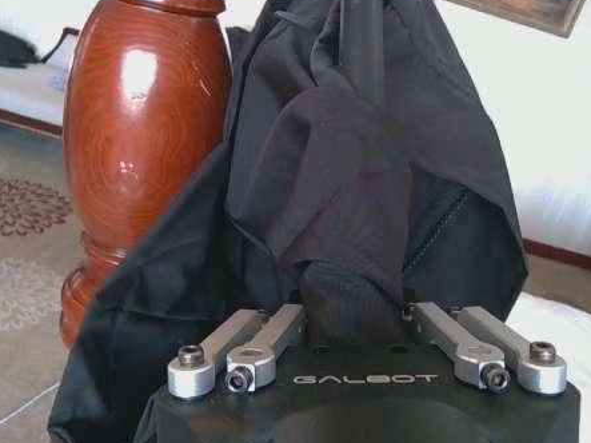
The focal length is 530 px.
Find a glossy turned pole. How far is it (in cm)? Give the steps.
Pixel: (148, 88)
Opposite edges: (68, 89), (225, 104)
Size in pixels = √((225 - 68)² + (104 - 89)²) = 158 px
Real size ≈ 7.5 cm
Depth = focal length · real size / size in pixels = 530 · 7.5 / 158 = 25.2 cm
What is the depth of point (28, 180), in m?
2.67
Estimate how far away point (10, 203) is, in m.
2.44
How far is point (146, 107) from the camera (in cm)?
24.7
